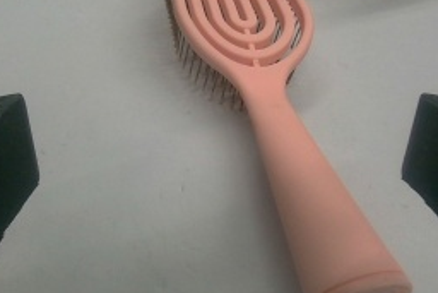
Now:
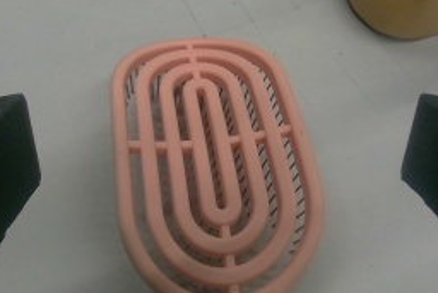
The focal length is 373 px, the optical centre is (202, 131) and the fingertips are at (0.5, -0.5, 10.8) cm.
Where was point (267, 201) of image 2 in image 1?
[274, 20]
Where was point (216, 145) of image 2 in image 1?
out of view
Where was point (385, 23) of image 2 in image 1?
out of view
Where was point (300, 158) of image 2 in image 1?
out of view
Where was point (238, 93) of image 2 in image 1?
out of view
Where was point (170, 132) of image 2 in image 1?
out of view
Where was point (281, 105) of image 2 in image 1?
out of view
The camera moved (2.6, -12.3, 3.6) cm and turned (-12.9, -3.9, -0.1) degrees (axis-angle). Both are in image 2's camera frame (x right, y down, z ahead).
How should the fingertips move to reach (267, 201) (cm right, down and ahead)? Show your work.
Match in image 1: (274, 20)
Lens distortion: small
Corrected for the turn = (274, 20) rotated by (12.9, 3.9, 0.1) degrees = (310, -83)
Shift in y = -83 − 201 = -284 px
Pixels from centre = -83 − 131 = -214 px
Depth = (focal length × move down − pixels from centre × move ahead) / shift = (373 × (-12.3) − (-214) × 3.6) / (-284) = (-4587.9 − (-770.4)) / (-284) = -3817.5 / (-284) = 13.4 cm
Right of the camera = (x − centre x) × depth / focal length = (267 − 202) × 13.4 / 373 = 2.3 cm
Down from the camera = (y − centre y) × depth / focal length = (201 − 131) × 13.4 / 373 = 2.5 cm
Offset = (right, down, depth) − fingertips = (2.3, 2.5, 13.4) − (0.5, -0.5, 10.8) = (1.8, 3.0, 2.6) cm
Between the fingers? no
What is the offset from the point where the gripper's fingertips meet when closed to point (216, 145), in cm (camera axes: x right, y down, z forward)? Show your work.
Match in image 1: out of view, so can't triangulate
Estimated depth ≈ 14.2 cm
Right of the camera = (x − centre x) × depth / focal length = (216 − 202) × 14.2 / 373 = 0.5 cm
Down from the camera = (y − centre y) × depth / focal length = (145 − 131) × 14.2 / 373 = 0.5 cm
Offset = (right, down, depth) − fingertips = (0.5, 0.5, 14.2) − (0.5, -0.5, 10.8) = (0.0, 1.0, 3.4) cm
Between the fingers? no
